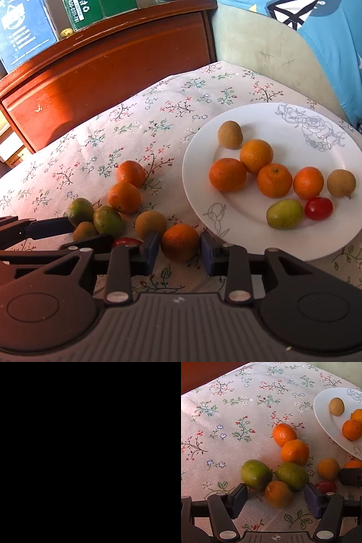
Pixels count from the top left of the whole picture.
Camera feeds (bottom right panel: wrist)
closest to lens, the small orange at x=278, y=493 or the dull orange-brown fruit at x=328, y=468 - The small orange.
the red cherry tomato at x=325, y=486 depth value - 16.3cm.
the small orange at x=278, y=493 - width - 2.9cm.
point-to-point distance the dull orange-brown fruit at x=328, y=468–the red cherry tomato at x=325, y=486 - 2.3cm.
